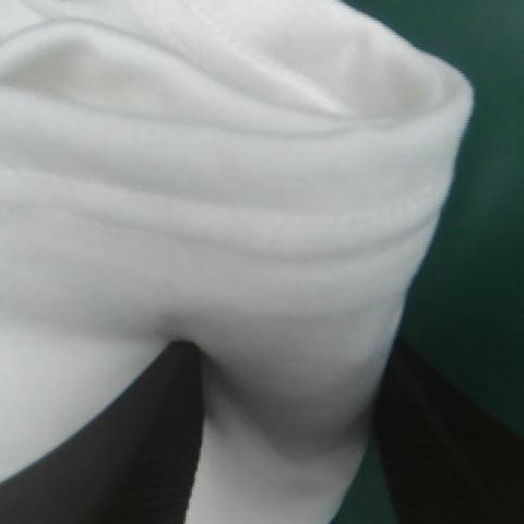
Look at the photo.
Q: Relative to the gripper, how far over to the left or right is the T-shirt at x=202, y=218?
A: 1.6 cm left
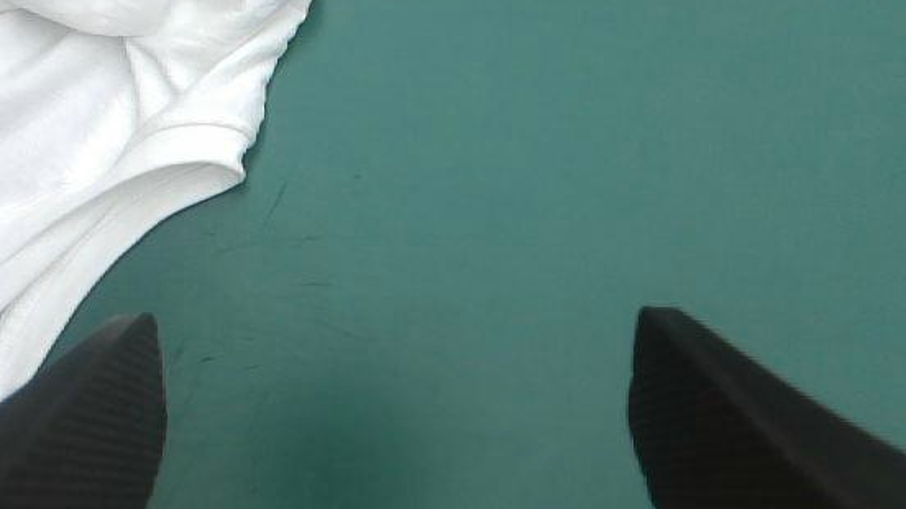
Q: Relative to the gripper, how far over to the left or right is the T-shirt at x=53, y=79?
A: 15.8 cm left
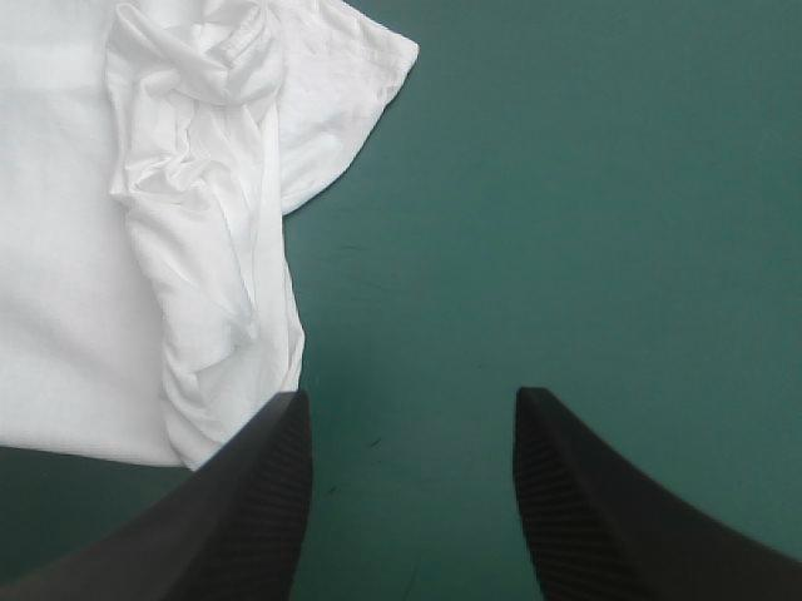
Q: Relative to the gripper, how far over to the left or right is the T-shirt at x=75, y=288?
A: 16.2 cm left
